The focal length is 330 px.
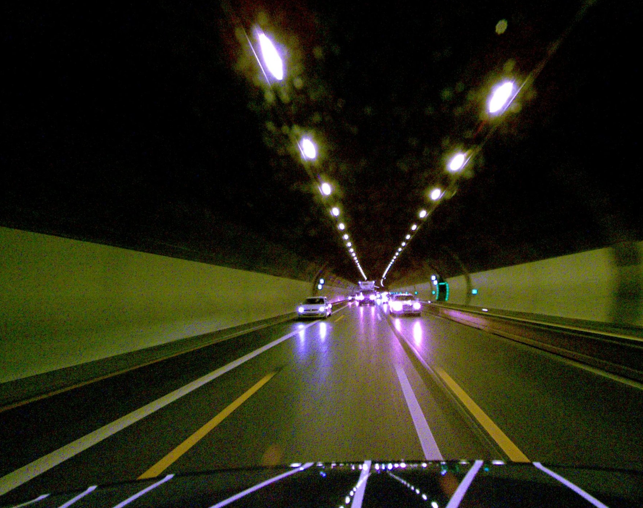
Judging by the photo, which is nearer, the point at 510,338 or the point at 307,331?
the point at 510,338

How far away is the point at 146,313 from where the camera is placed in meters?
11.5

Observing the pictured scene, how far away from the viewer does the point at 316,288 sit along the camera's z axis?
139 feet

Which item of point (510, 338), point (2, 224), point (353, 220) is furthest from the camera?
point (353, 220)

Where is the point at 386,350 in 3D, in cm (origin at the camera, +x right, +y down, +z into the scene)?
(183, 268, 876)

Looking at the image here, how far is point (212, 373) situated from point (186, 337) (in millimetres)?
6242

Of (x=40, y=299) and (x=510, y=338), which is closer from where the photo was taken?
(x=40, y=299)

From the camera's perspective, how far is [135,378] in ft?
24.7

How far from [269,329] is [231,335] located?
9.49ft

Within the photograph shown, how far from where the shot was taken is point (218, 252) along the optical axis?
15.5m

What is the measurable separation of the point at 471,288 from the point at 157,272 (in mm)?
26542

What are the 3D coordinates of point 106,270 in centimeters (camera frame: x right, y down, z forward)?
(-570, 51, 992)

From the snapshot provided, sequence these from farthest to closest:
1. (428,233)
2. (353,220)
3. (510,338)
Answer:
(428,233)
(353,220)
(510,338)

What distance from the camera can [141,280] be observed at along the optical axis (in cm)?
1129

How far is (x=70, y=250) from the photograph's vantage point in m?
8.78

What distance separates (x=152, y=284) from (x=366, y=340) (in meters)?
7.33

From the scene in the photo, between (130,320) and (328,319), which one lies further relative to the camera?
(328,319)

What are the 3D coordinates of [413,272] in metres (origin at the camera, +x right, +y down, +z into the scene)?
(17.86, 3.46, 60.88)

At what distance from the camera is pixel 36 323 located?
7.99 metres

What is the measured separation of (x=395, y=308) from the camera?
2212 centimetres

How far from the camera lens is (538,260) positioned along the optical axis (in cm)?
1676

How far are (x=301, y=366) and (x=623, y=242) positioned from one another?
486 inches

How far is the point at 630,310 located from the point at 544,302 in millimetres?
6076
